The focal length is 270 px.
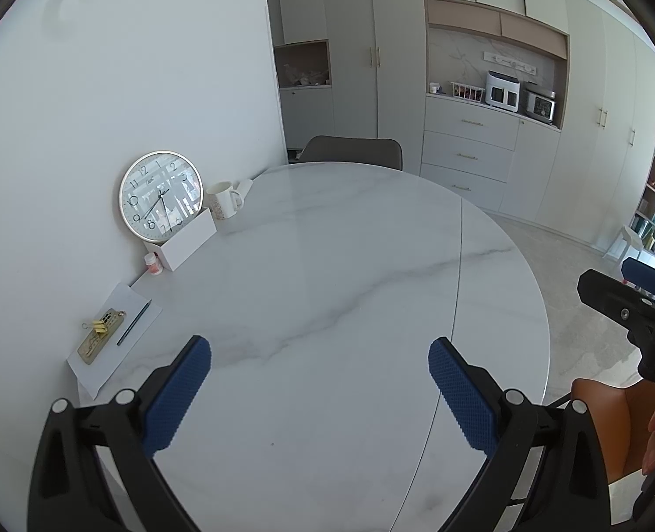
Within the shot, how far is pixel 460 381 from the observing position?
0.08 metres

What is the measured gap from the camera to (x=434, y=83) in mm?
1724

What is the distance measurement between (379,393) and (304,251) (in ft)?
1.28

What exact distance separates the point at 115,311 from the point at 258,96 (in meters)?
0.93

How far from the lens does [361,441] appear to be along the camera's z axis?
0.34m

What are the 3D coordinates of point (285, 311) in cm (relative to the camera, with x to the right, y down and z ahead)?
(-8.4, 9.2, 53.4)

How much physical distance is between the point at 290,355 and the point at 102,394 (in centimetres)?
43.4

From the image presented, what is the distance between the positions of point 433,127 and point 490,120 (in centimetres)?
49.0

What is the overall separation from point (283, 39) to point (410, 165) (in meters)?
1.62

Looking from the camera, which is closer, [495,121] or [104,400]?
[104,400]

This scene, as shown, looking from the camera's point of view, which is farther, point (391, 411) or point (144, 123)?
point (144, 123)

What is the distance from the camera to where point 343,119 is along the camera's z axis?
2108mm

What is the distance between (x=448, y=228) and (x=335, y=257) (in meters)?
0.34

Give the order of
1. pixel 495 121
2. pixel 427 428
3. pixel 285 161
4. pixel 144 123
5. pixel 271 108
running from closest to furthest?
pixel 427 428
pixel 144 123
pixel 271 108
pixel 285 161
pixel 495 121

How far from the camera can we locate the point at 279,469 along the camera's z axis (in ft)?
1.02

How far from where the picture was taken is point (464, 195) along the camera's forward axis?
2116mm

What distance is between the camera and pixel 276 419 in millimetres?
373

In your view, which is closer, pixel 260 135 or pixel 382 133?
pixel 260 135

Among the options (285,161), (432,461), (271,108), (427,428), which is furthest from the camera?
(285,161)

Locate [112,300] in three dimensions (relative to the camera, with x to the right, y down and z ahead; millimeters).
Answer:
(-577, 91, 551)

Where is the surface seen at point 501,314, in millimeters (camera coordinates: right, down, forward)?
(376, 103, 486)

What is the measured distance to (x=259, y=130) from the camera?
983 mm

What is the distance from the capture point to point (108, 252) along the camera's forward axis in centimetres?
53.3
